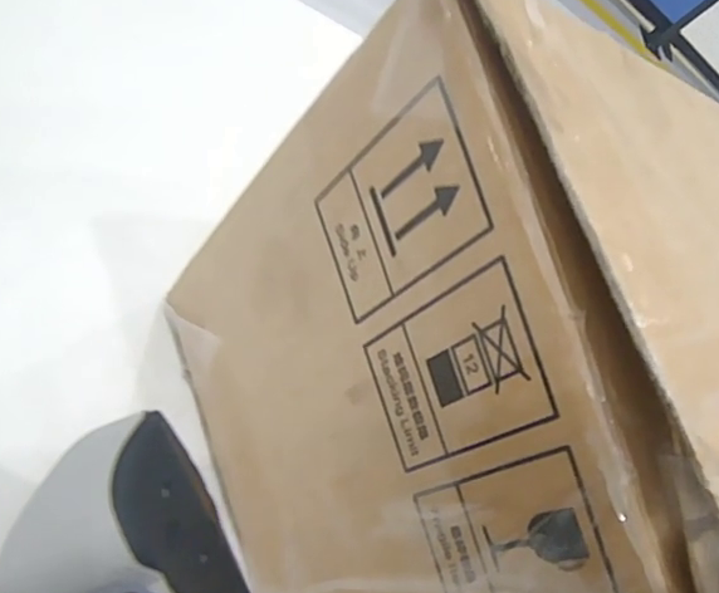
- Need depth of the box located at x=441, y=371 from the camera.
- 0.133 m
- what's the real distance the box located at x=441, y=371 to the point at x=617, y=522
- 0.051 m
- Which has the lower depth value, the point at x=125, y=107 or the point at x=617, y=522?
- The point at x=617, y=522
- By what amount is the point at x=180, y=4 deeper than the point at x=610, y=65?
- 0.158 m
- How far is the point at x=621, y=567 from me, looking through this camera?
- 0.098 m
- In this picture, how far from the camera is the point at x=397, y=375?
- 0.145 m
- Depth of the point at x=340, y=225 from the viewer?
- 0.161 m
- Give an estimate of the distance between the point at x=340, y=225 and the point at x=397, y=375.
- 0.042 m
